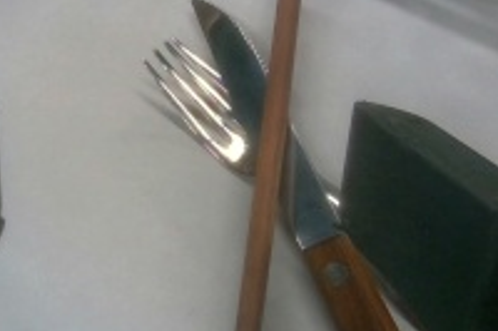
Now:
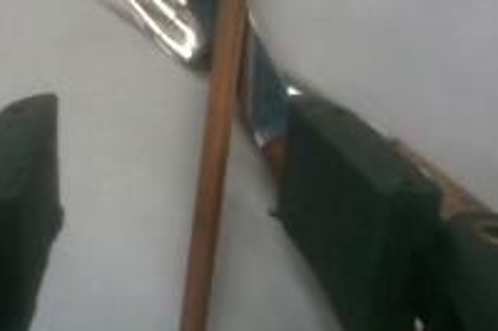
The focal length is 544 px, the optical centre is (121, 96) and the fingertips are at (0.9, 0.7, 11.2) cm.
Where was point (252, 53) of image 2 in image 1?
[294, 160]
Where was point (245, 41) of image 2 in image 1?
[287, 148]
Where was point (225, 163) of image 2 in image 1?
[269, 250]
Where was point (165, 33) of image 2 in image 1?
[213, 138]
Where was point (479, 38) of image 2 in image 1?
out of view
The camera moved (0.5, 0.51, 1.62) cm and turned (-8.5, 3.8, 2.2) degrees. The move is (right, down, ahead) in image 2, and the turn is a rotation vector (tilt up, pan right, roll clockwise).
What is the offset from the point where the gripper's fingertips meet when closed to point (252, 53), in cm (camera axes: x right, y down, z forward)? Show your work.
In image 1: (294, 160)
Lens distortion: small
Without the rotation = (294, 160) rotated by (8.5, -3.8, -2.2) degrees = (255, 73)
Shift in y = 73 - 53 = 20 px
Pixels from centre = 73 - 96 = -23 px
Depth = (focal length · move down - pixels from centre · move ahead) / shift = (544 · 0.51 - (-23) · 1.62) / 20 = (277.44 - (-37.26)) / 20 = 314.7 / 20 = 15.7 cm
Right of the camera = (x - centre x) · depth / focal length = (252 - 121) · 15.7 / 544 = 3.8 cm
Down from the camera = (y - centre y) · depth / focal length = (53 - 96) · 15.7 / 544 = -1.2 cm
From the fingertips = (right, down, depth) - fingertips = (3.8, -1.2, 15.7) - (0.9, 0.7, 11.2) = (2.9, -1.9, 4.5) cm
Between the fingers? no
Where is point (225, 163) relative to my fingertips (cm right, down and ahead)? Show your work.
In image 1: (269, 250)
Lens distortion: too large to triangulate
Depth ≈ 14.0 cm
Right of the camera = (x - centre x) · depth / focal length = (225 - 121) · 14.0 / 544 = 2.7 cm
Down from the camera = (y - centre y) · depth / focal length = (163 - 96) · 14.0 / 544 = 1.7 cm
From the fingertips = (right, down, depth) - fingertips = (2.7, 1.7, 14.0) - (0.9, 0.7, 11.2) = (1.8, 1.0, 2.8) cm
Between the fingers? no
